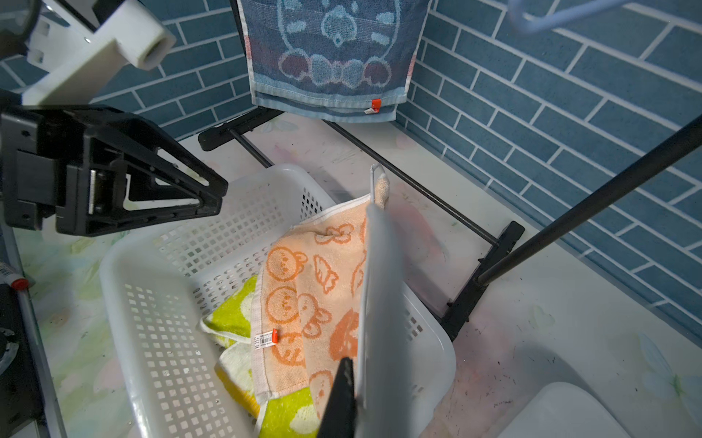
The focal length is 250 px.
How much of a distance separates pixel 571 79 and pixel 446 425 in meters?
0.49

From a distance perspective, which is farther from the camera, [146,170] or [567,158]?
[567,158]

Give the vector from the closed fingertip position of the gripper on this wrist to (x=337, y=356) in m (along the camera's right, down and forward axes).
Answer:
(-0.017, 0.061, 0.133)

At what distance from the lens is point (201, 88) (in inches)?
21.89

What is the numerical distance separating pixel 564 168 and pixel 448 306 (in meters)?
0.31

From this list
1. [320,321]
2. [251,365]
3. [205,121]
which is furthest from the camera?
[205,121]

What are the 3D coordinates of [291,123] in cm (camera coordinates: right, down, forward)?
(-15.4, -23.6, 60.1)

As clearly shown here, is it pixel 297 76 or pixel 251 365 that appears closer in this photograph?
pixel 251 365

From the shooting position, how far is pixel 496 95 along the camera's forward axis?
17.86 inches

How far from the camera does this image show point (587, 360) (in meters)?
0.37

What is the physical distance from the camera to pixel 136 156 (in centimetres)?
14.9

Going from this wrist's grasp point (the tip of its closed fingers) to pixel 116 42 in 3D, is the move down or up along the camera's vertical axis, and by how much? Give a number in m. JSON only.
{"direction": "up", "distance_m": 0.153}

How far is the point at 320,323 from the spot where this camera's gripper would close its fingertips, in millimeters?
156

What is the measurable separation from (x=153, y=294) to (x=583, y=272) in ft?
2.22

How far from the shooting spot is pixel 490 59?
43.2 centimetres

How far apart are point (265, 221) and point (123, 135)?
0.26 m

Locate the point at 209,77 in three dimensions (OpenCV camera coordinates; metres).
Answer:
(-0.328, -0.314, 0.554)

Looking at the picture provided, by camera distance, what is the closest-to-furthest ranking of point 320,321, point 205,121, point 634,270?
point 320,321 < point 634,270 < point 205,121

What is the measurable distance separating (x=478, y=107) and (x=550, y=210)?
0.771ft

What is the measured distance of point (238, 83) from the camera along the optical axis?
0.60 meters

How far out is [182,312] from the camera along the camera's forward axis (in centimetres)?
33.6

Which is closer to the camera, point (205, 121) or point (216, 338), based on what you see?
point (216, 338)

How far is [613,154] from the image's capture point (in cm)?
37.5

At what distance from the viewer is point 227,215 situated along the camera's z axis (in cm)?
35.9

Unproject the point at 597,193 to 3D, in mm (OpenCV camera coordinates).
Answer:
(220, -29, 223)

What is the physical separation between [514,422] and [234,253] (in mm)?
449

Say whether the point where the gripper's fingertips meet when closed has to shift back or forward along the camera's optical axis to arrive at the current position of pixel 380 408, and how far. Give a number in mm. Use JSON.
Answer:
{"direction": "back", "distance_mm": 27}
